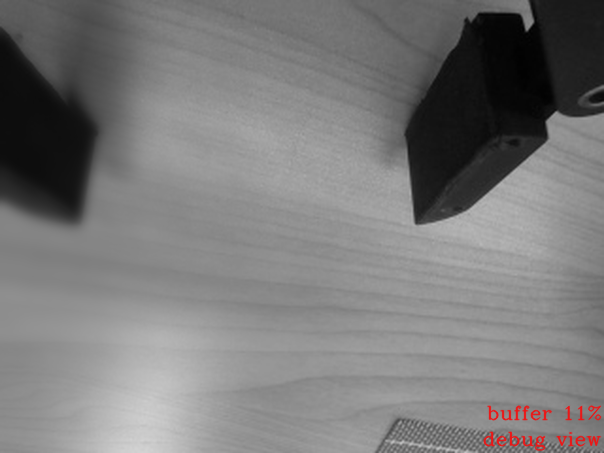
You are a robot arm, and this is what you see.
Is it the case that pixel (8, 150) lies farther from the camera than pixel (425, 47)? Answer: no
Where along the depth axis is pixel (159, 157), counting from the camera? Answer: From the lens, pixel (159, 157) is about 0.103 m away.
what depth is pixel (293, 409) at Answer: The depth of pixel (293, 409) is 0.151 m.
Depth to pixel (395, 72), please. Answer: Pixel (395, 72) lies at roughly 0.096 m from the camera.
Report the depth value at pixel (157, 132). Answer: Relative to the camera, pixel (157, 132) sits at a depth of 0.100 m.
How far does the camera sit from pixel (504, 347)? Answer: The depth at pixel (504, 347) is 0.140 m.
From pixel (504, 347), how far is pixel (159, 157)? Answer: Measured point to point, pixel (504, 347) and pixel (159, 157) are 0.126 m apart.
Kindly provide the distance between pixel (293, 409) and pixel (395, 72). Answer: Pixel (395, 72) lies at a distance from pixel (293, 409) of about 0.119 m.
